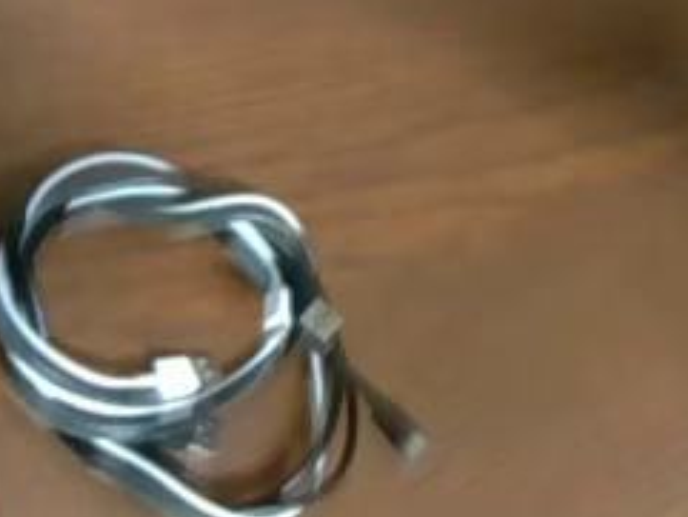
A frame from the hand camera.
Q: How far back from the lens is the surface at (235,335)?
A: 0.372 metres from the camera.
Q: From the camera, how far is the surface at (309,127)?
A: Its depth is about 0.414 metres.
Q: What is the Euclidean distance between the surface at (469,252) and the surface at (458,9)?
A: Close to 0.133 metres.
